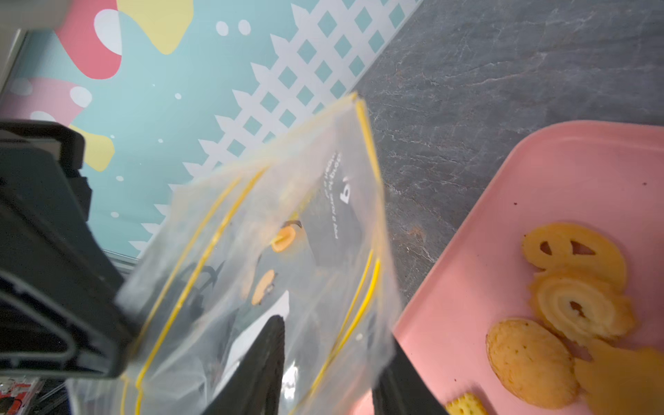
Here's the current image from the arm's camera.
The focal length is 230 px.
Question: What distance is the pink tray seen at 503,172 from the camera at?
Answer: Looks like 19.0cm.

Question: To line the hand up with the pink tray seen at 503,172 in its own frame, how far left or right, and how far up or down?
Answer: Move the gripper 14.3cm to the right and 2.2cm up.

